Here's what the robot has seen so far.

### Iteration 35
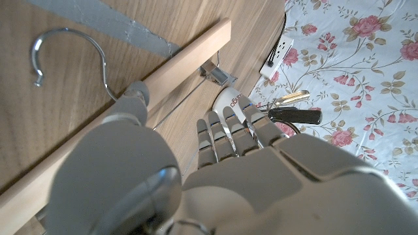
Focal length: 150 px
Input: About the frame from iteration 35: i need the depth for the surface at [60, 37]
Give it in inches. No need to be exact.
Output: 4 inches

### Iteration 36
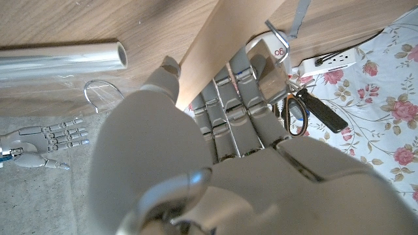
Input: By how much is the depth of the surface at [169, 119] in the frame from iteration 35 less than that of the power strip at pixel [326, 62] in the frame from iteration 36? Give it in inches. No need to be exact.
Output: 9 inches

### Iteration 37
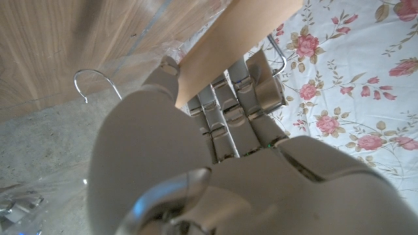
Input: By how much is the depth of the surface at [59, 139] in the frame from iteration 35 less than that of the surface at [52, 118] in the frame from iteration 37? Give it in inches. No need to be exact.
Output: 23 inches
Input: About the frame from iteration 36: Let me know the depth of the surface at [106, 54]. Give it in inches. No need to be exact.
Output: 10 inches
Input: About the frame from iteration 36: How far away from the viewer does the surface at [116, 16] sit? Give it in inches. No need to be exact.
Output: 8 inches
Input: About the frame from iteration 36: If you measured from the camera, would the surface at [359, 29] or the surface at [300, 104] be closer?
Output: the surface at [300, 104]
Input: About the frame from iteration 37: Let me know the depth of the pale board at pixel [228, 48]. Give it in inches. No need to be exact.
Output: 4 inches
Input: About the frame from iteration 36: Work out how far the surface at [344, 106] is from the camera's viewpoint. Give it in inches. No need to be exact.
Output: 20 inches
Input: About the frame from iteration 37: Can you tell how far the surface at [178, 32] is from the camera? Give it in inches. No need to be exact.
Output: 20 inches
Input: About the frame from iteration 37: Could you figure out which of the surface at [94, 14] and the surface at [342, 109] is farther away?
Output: the surface at [342, 109]
